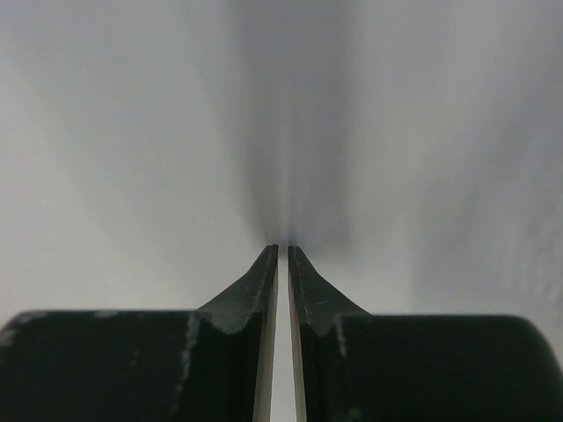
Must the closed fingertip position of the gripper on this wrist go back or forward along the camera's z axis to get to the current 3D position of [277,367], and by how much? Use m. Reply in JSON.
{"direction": "forward", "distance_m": 0.045}

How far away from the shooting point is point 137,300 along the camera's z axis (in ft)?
0.589

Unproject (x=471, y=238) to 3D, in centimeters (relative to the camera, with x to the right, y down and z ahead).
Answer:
(6.8, 0.9, 12.5)

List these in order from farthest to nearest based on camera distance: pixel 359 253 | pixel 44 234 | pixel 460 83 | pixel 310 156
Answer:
pixel 44 234 > pixel 359 253 > pixel 310 156 > pixel 460 83

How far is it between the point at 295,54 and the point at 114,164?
0.081 m

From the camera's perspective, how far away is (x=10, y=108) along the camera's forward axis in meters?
0.126

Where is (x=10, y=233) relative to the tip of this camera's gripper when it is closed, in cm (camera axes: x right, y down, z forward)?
(-13.3, -0.7, 1.6)

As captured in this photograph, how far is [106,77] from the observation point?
0.113 m

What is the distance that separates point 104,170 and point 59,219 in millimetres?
42

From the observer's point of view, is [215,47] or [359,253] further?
[359,253]

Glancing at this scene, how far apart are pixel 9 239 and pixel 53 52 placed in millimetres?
107

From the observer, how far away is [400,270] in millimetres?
139

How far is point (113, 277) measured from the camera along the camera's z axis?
172 millimetres

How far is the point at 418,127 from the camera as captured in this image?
0.346 feet

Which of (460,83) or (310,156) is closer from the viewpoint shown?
(460,83)

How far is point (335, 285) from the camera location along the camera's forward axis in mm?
150

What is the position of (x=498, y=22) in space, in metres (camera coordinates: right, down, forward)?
(0.054, -0.049, 0.087)

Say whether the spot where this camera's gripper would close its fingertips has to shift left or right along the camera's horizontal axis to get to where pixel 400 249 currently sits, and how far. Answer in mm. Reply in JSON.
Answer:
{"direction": "right", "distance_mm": 46}

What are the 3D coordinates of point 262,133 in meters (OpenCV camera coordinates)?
(-0.008, -0.027, 0.115)

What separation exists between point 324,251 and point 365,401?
10.8 centimetres

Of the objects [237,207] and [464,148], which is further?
[237,207]

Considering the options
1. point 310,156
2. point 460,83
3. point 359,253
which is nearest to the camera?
point 460,83

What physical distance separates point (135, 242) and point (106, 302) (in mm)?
56

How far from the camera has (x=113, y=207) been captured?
0.145m

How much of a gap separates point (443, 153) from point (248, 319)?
0.263 feet

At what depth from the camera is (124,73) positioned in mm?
111

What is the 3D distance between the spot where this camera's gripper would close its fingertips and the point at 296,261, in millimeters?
29
